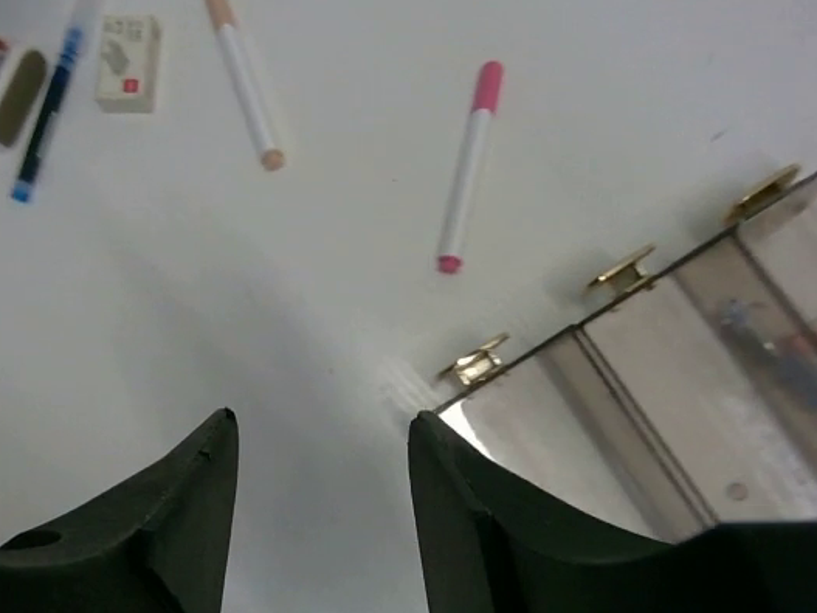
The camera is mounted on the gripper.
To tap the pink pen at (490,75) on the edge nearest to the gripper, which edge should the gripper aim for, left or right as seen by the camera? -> left
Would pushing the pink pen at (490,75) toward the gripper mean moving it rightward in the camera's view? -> no
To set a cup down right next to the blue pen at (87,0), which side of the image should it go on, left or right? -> left
